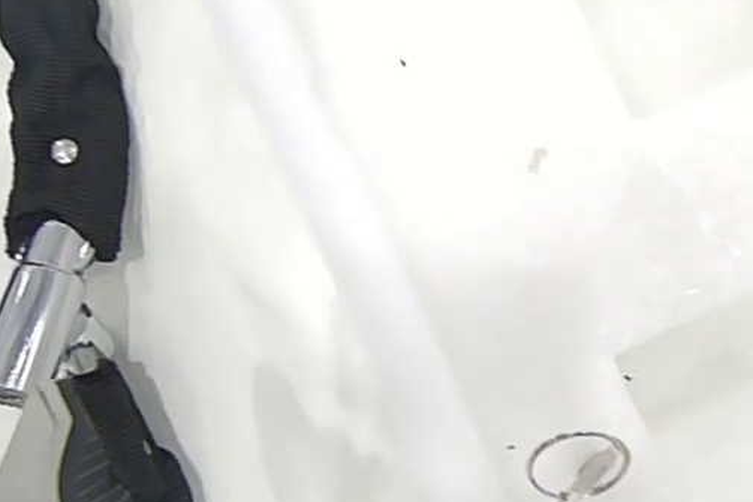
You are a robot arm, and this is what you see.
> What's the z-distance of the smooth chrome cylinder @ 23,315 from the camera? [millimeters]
180 mm.
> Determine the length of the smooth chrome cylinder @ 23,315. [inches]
1.9 in.
